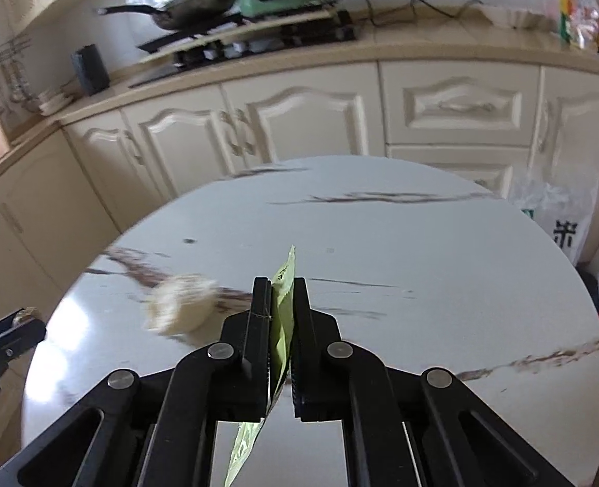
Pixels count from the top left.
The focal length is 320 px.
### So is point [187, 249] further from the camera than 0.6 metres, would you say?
no

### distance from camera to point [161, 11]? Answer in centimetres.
70.5 centimetres

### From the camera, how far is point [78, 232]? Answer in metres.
1.077 metres

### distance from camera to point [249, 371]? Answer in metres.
0.074 metres

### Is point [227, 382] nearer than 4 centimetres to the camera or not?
no

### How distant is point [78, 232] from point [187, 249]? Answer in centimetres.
106.1 centimetres

